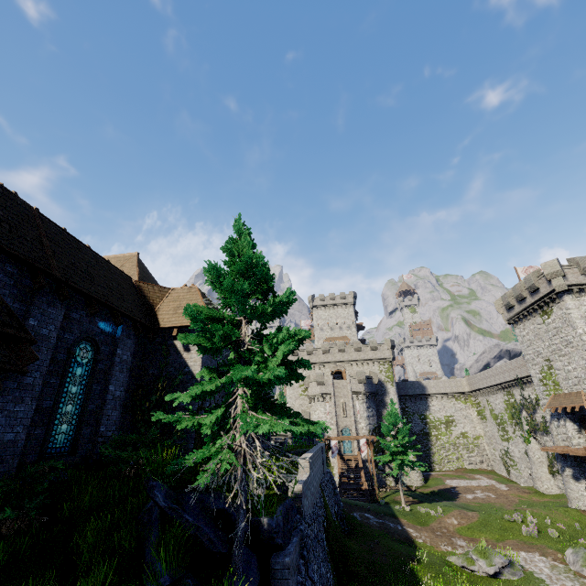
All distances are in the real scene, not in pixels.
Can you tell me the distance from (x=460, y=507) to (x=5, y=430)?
133 ft

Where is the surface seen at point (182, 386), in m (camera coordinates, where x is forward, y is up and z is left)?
(13.43, -4.30, 5.06)

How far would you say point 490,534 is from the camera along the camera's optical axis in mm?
25438

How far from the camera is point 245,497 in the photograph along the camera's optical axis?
7.22 m

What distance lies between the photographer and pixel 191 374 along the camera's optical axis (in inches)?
536

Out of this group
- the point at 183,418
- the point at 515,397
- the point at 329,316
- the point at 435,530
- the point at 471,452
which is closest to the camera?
the point at 183,418

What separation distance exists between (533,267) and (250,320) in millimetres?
43899

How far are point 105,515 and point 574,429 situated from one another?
4025 cm

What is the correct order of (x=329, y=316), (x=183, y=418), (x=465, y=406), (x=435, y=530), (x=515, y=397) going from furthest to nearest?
(x=329, y=316), (x=465, y=406), (x=515, y=397), (x=435, y=530), (x=183, y=418)

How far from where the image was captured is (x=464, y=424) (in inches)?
2176

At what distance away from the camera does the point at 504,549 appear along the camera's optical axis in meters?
22.7

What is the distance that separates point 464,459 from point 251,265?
61938 millimetres

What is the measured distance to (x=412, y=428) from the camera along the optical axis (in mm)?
56281

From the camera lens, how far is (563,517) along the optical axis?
1058 inches

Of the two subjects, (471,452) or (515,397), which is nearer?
(515,397)

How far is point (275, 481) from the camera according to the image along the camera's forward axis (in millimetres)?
11523

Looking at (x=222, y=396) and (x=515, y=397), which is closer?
(x=222, y=396)

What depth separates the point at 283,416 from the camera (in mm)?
7371

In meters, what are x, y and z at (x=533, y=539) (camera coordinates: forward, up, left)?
(23.86, -20.09, -19.57)

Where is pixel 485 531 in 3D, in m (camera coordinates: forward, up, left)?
(25.94, -21.11, -17.06)

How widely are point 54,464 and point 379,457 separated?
3562cm

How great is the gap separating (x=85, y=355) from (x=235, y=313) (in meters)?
6.92
